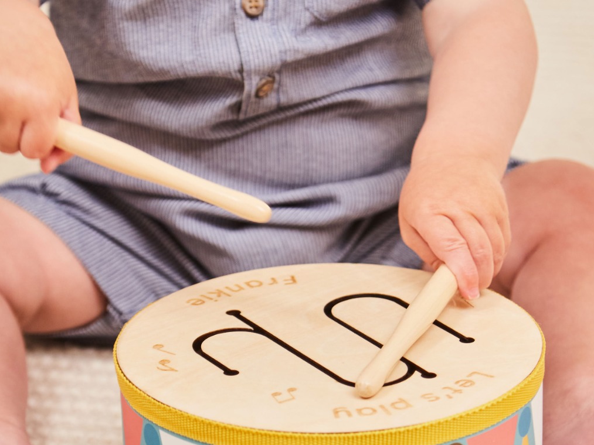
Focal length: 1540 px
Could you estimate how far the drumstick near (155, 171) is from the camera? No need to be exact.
78 cm

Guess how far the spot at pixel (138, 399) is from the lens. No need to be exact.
73 cm

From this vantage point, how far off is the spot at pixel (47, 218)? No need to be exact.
100 cm

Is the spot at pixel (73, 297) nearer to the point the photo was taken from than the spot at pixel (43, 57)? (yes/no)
No

